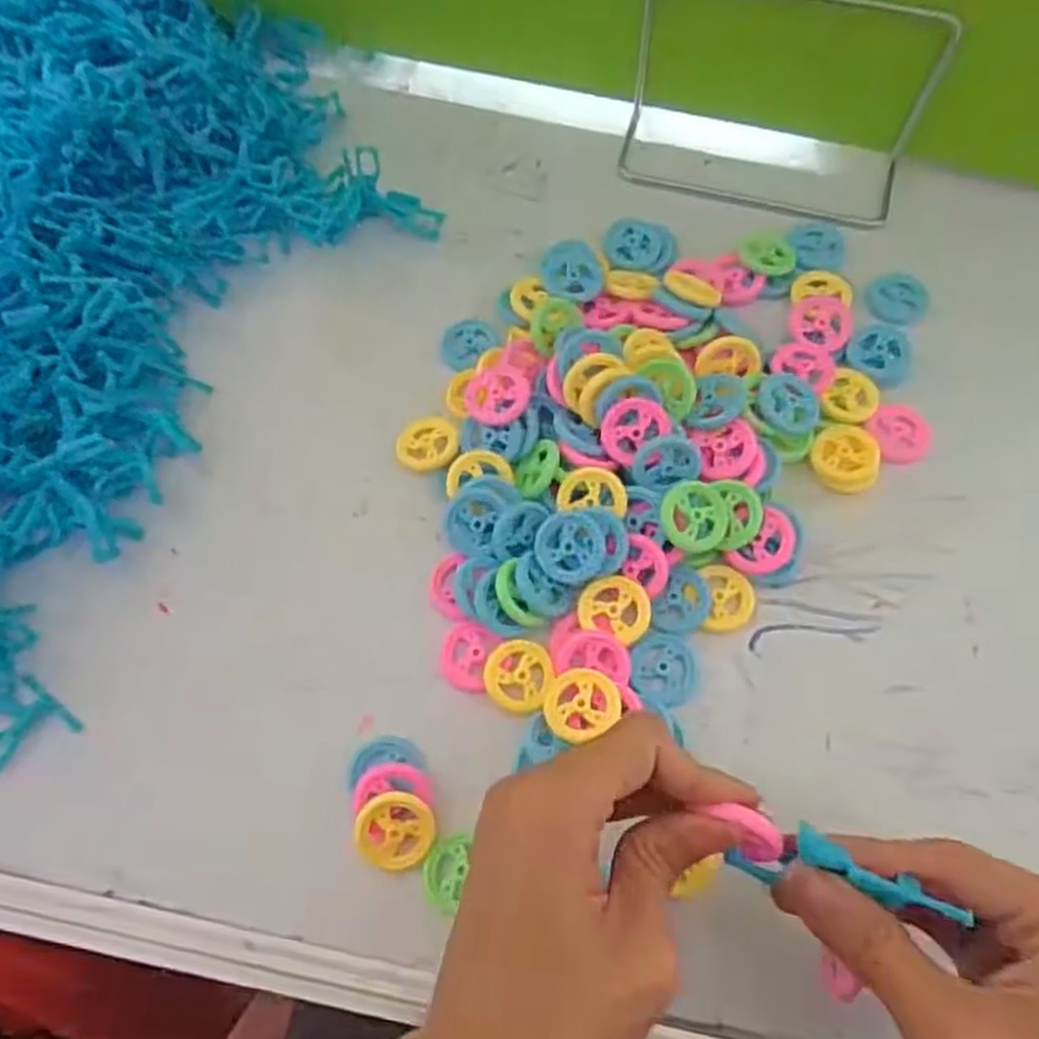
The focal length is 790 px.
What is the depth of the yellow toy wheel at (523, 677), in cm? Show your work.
Edge pixels: (519, 639), (519, 715)
Actual size ≈ 3.1 cm
Size in pixels = 715 - 639 = 76 px
Depth = focal length * actual size / size in pixels = 790 * 3.1 / 76 = 32.2 cm
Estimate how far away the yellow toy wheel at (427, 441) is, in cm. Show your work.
Edge pixels: (394, 445), (459, 445)
Actual size ≈ 3.0 cm
Size in pixels = 459 - 394 = 65 px
Depth = focal length * actual size / size in pixels = 790 * 3.0 / 65 = 36.5 cm
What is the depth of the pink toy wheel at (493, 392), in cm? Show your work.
Edge pixels: (463, 396), (531, 396)
Actual size ≈ 3.1 cm
Size in pixels = 531 - 463 = 68 px
Depth = focal length * actual size / size in pixels = 790 * 3.1 / 68 = 36.0 cm
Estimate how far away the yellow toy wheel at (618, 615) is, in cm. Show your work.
Edge pixels: (575, 610), (651, 611)
Actual size ≈ 3.2 cm
Size in pixels = sqrt((651 - 575)^2 + (611 - 610)^2) = 76 px
Depth = focal length * actual size / size in pixels = 790 * 3.2 / 76 = 33.3 cm
